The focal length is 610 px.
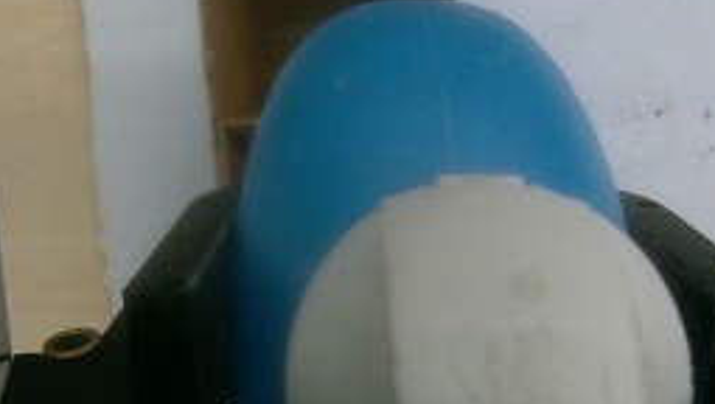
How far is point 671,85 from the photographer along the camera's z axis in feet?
1.29

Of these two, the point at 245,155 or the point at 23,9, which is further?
the point at 23,9

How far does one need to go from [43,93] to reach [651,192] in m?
0.42

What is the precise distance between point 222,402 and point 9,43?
1.491 ft

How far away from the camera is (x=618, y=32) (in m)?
0.40

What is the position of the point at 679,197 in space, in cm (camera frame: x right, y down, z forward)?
(20.8, -0.3, 38.9)

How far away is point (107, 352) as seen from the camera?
0.07 metres

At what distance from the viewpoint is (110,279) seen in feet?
1.36

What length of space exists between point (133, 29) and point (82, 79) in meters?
0.05

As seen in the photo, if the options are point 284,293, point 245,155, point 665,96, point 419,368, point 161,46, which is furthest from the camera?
point 161,46

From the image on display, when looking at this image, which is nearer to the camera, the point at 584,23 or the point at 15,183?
the point at 584,23

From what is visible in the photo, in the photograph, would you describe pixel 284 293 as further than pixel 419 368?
Yes

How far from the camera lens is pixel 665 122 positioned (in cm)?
39.3

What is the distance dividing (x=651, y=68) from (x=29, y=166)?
434 mm

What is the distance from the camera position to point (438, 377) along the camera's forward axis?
5.1 centimetres

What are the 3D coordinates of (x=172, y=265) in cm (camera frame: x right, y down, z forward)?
(-2.4, 0.8, 7.8)

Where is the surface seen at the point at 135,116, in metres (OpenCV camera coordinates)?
(-0.153, -0.059, 0.421)

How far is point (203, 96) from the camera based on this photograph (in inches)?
16.49

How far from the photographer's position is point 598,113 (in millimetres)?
395

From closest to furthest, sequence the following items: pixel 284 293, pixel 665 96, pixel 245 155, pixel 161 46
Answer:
pixel 284 293 → pixel 245 155 → pixel 665 96 → pixel 161 46

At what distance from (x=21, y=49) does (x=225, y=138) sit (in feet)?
0.96

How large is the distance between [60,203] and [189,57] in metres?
0.14

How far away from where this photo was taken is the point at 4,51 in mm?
444
